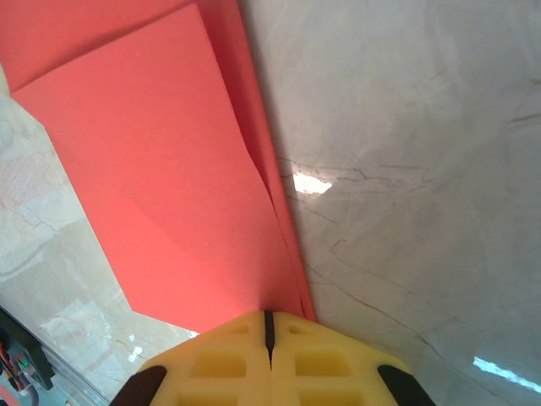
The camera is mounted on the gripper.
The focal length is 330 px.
From the camera's viewpoint, the farther of the surface at [248, 270] and the surface at [223, 91] is the surface at [248, 270].
The scene depth at the surface at [289, 149] is 2.6 inches.
The estimated distance from the surface at [341, 318] to the surface at [312, 346] is 0.5 inches.
The real-world distance between the surface at [216, 104] and the surface at [248, 270] is approximately 1.7 inches.
Relative to the camera, the surface at [420, 310] sits at a depth of 2.6 inches.
The distance from the surface at [420, 310] to the surface at [289, 149] is 1.6 inches.
In this image, the depth of the surface at [341, 318] is roughly 3.1 inches.
